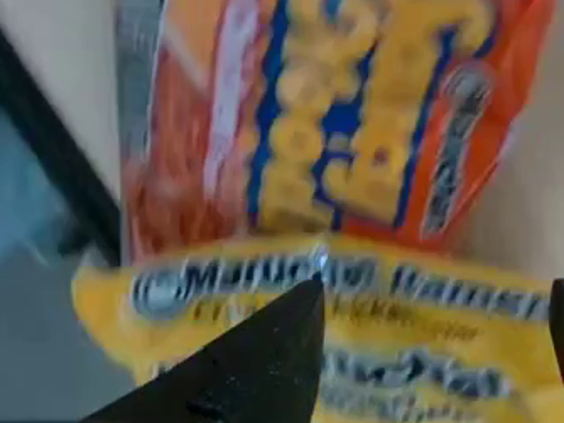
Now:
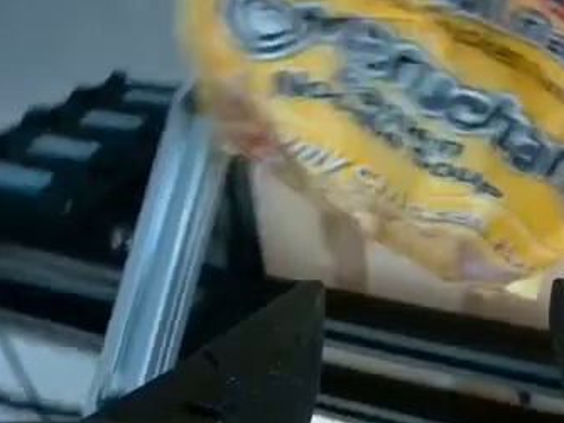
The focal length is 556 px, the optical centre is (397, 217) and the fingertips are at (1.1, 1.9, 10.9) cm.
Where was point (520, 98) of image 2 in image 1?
[426, 345]
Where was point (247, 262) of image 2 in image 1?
out of view
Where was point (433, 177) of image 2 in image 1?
out of view
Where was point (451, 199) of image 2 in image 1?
out of view
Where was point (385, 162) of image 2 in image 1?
out of view
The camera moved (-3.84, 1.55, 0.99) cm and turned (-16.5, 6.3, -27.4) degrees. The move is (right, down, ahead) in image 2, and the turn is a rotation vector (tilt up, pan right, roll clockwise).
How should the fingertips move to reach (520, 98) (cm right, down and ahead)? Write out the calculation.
Same point in image 1: (426, 345)
Lens distortion: small
Without the rotation = (426, 345) rotated by (16.5, -6.3, 27.4) degrees = (343, 173)
Parallax in x = 343 - 520 = -177 px
Pixels from centre = 343 - 397 = -54 px
Depth = (focal length * move right - pixels from centre * move ahead) / parallax = (556 * (-3.84) - (-54) * 0.99) / (-177) = (-2135.04 - (-53.46)) / (-177) = -2081.58 / (-177) = 11.8 cm
Right of the camera = (x - centre x) * depth / focal length = (520 - 397) * 11.8 / 556 = 2.6 cm
Down from the camera = (y - centre y) * depth / focal length = (98 - 217) * 11.8 / 556 = -2.5 cm
From the fingertips = (right, down, depth) - fingertips = (2.6, -2.5, 11.8) - (1.1, 1.9, 10.9) = (1.5, -4.4, 0.9) cm
Is that point where the fingertips would close? no
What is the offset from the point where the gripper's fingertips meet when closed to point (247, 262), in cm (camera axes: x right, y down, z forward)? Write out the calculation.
Same point in image 1: out of view, so can't triangulate
Depth by eye ≈ 26.4 cm
Right of the camera = (x - centre x) * depth / focal length = (247 - 397) * 26.4 / 556 = -7.1 cm
Down from the camera = (y - centre y) * depth / focal length = (262 - 217) * 26.4 / 556 = 2.1 cm
From the fingertips = (right, down, depth) - fingertips = (-7.1, 2.1, 26.4) - (1.1, 1.9, 10.9) = (-8.2, 0.2, 15.5) cm
Is that point where the fingertips would close? no
